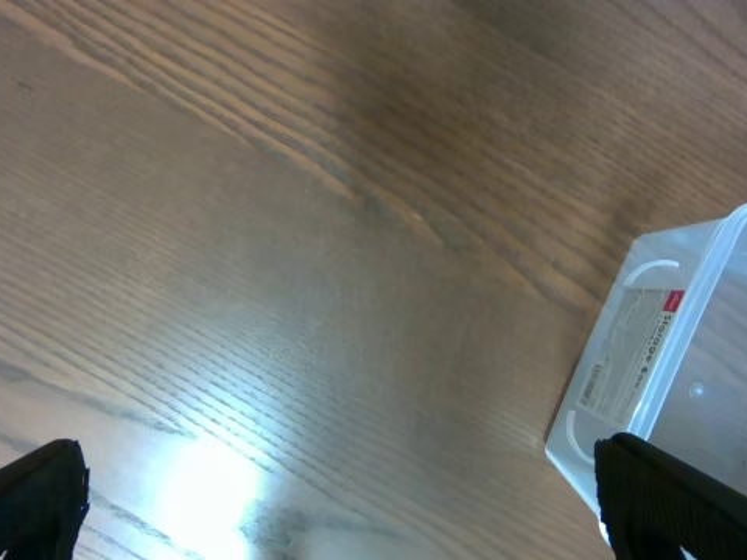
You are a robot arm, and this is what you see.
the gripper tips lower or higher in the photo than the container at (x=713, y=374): Lower.
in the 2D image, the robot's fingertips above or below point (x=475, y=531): Above.
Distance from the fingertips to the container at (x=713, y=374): 349 mm.
